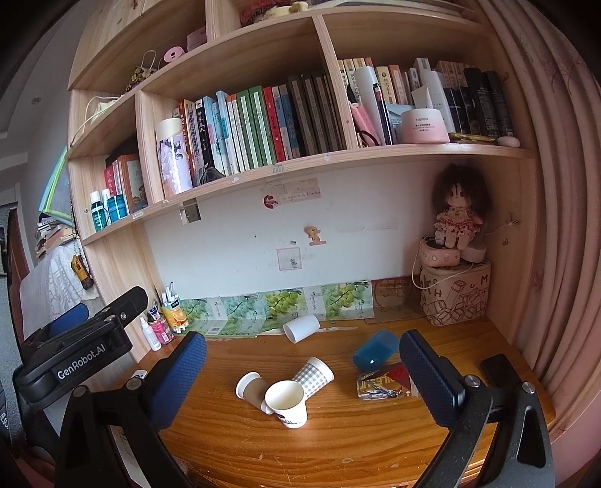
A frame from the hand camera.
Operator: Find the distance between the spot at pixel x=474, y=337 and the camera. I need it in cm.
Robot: 46.9 cm.
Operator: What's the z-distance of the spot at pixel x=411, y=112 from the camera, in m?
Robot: 0.265 m.
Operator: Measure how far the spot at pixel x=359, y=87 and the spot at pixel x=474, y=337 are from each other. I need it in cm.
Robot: 62.9 cm.
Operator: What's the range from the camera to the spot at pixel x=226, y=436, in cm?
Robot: 36.2 cm.
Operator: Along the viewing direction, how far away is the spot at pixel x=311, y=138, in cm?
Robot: 43.3 cm.
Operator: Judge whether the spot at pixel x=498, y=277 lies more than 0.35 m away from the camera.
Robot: Yes.
